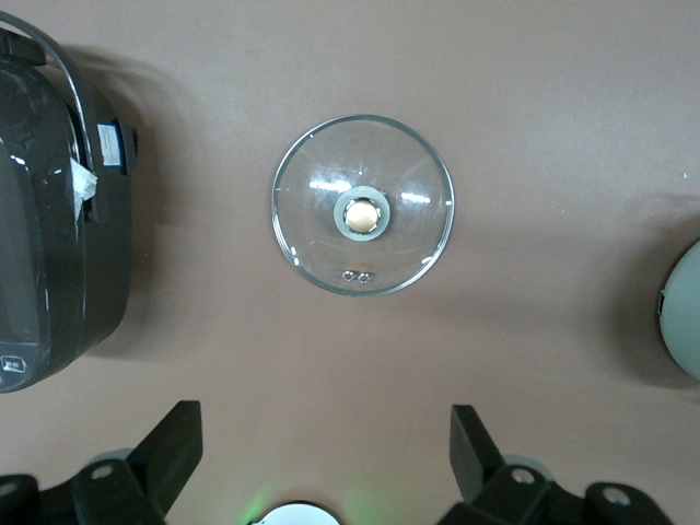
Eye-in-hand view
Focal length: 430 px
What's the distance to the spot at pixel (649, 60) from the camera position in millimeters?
Maybe 516 mm.
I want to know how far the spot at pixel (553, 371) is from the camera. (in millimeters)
About 618 mm.
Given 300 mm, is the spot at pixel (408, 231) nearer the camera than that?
No
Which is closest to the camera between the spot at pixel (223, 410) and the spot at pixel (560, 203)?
I'd say the spot at pixel (560, 203).
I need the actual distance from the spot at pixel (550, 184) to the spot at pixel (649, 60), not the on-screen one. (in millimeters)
I'd say 182 mm.
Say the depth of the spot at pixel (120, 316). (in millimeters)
Roughly 551 mm.
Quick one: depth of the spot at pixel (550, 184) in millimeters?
Approximately 554 mm.
